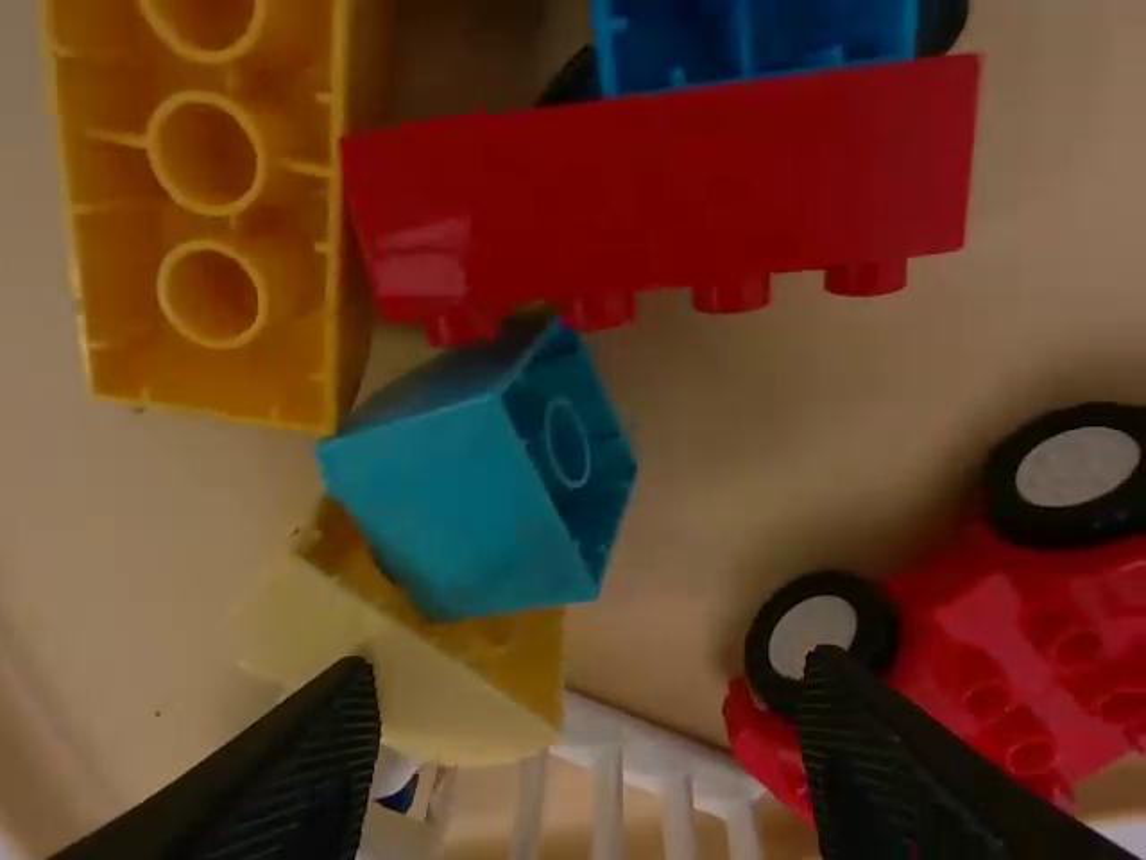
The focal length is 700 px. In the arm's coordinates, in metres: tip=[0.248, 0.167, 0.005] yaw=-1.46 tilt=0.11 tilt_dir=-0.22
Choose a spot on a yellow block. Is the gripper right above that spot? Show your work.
Yellow block: pixel (471, 688)
Where the gripper would land: (584, 553)
Gap right in the picture ≈ -0.017 m
Gap up in the picture ≈ -0.002 m
Picture right, in the arm's axes = (cos(yaw), sin(yaw)) = (cos(-1.46), sin(-1.46)) = (0.111, -0.994)
Picture up, in the arm's axes = (-sin(yaw), cos(yaw)) = (0.994, 0.111)
Move = gap right × picture right + gap up × picture up = -0.017 × (0.111, -0.994) + (-0.002) × (0.994, 0.111) = (-0.004, 0.017) m
Goal = tip + move = (0.248, 0.167) + (-0.004, 0.017) = (0.244, 0.184) m
Distance to move = √((-0.004)² + 0.017²) = 0.017 m
Lined up (within 0.02 m)? 0.017 < 0.02, so yes
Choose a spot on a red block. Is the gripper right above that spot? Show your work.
Red block: pixel (709, 189)
Where the gripper would land: (584, 553)
Gap right in the picture ≈ 0.013 m
Gap up in the picture ≈ 0.064 m
Picture right, in the arm's axes = (cos(yaw), sin(yaw)) = (cos(-1.46), sin(-1.46)) = (0.111, -0.994)
Picture up, in the arm's axes = (-sin(yaw), cos(yaw)) = (0.994, 0.111)
Move = gap right × picture right + gap up × picture up = 0.013 × (0.111, -0.994) + 0.064 × (0.994, 0.111) = (0.065, -0.006) m
Goal = tip + move = (0.248, 0.167) + (0.065, -0.006) = (0.313, 0.161) m
Distance to move = √(0.065² + (-0.006)²) = 0.065 m
Lined up (within 0.02 m)? 0.065 ≥ 0.02, so no
